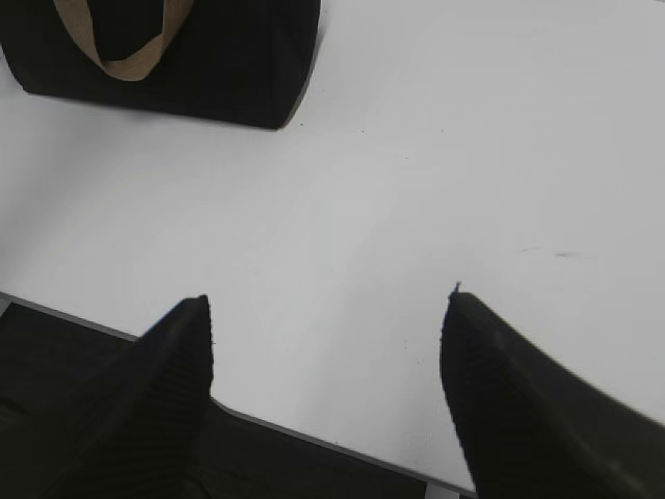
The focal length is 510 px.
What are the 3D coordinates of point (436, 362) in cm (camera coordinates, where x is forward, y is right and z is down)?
(32.5, 6.5, 8.4)

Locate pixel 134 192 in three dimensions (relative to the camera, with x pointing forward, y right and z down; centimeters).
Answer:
(40.4, -15.8, -3.0)

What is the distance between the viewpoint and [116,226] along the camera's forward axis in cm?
38.7

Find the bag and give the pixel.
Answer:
(230,53)

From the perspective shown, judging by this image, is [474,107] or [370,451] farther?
[474,107]

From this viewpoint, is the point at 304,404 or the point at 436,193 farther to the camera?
the point at 436,193

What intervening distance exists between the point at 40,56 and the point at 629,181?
500 millimetres

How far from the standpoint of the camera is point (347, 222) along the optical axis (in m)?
0.387

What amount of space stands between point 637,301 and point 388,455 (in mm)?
197

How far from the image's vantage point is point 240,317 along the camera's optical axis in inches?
13.55

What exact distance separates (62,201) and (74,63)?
0.408ft

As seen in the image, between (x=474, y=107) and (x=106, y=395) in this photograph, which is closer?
(x=106, y=395)

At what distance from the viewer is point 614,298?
0.347 m

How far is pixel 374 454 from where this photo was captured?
11.66 inches

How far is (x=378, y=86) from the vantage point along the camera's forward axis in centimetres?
47.1

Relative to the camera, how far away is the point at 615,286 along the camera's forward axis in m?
0.352

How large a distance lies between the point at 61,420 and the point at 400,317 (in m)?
0.285

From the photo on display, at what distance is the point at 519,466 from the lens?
80 millimetres
